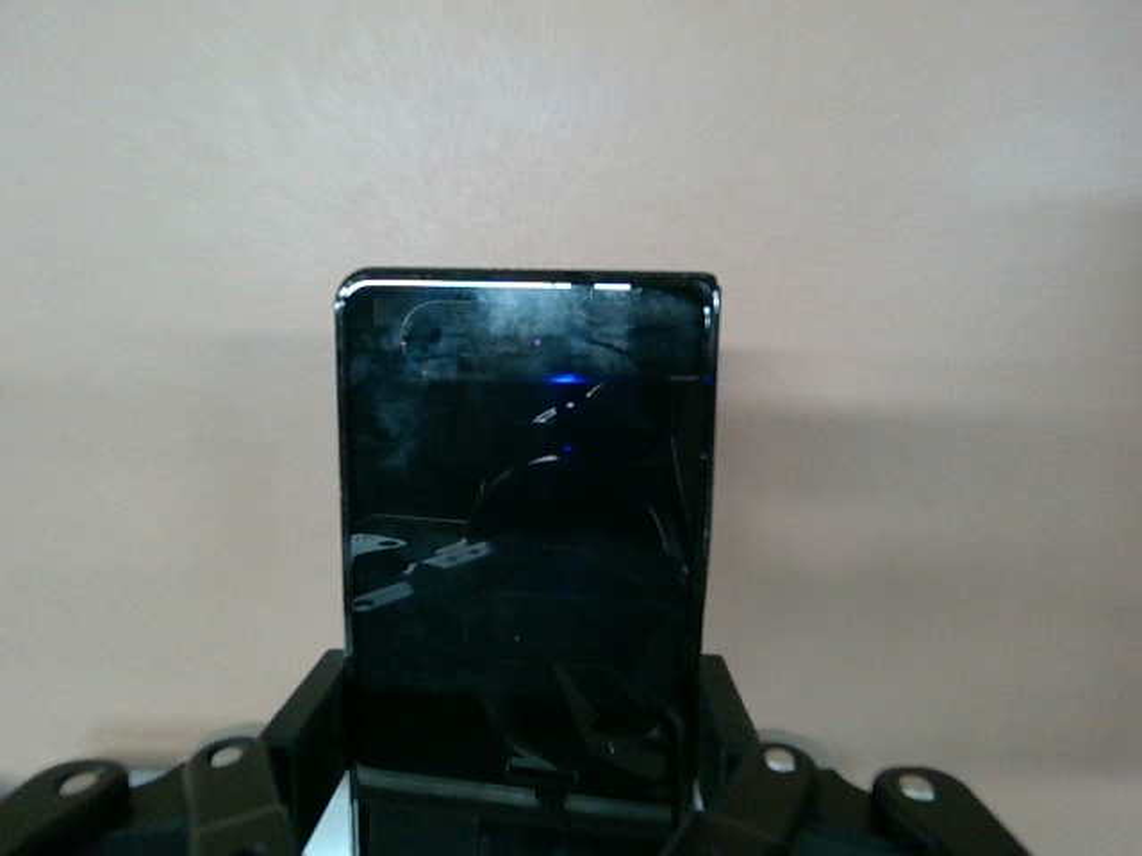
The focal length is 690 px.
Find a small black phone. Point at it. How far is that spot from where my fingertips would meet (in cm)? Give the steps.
Where the fingertips would meet: pixel (530, 682), depth ≈ 16.4 cm
Small black phone: pixel (529, 409), depth ≈ 14.0 cm
Ahead = object depth − fingertip depth = 14.0 − 16.4 = -2.4 cm
Right of the fingertips ≈ 0.1 cm
Down from the fingertips ≈ -6.4 cm
Straight-line distance = √(ahead² + right² + down²) = √((-2.4)² + 0.1² + (-6.4)²) = 6.8 cm
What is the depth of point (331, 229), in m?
0.236
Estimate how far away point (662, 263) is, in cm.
23.7
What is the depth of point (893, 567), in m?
0.258
